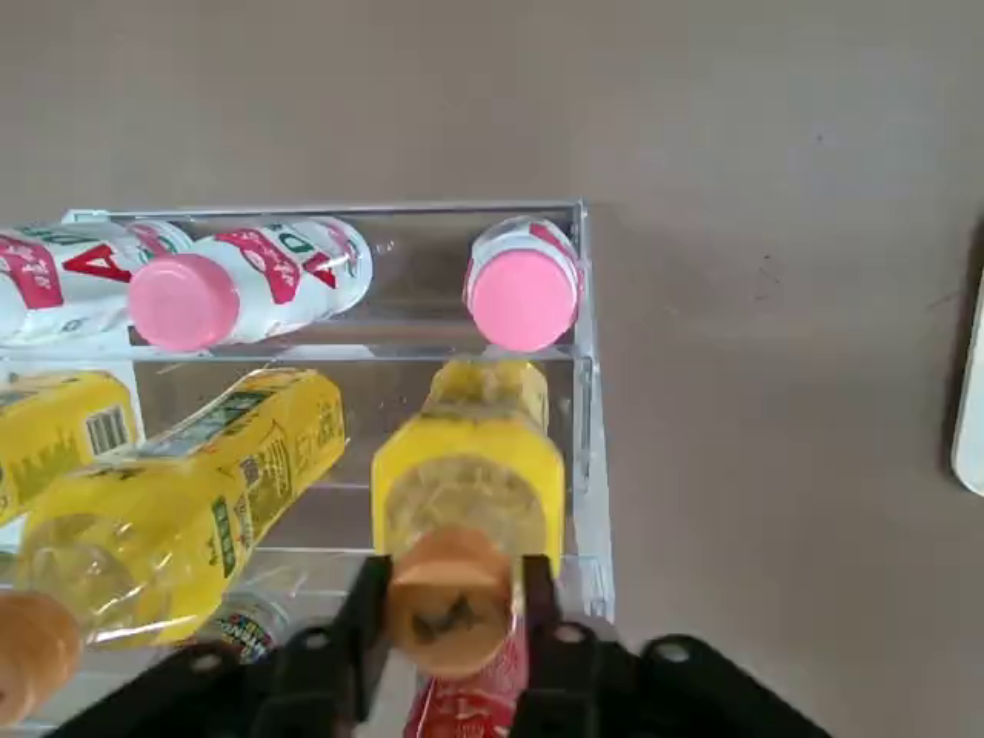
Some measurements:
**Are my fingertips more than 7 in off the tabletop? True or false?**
True

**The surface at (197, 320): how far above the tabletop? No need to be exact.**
About 8 in

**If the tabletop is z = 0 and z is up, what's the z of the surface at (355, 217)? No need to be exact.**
About 0 in

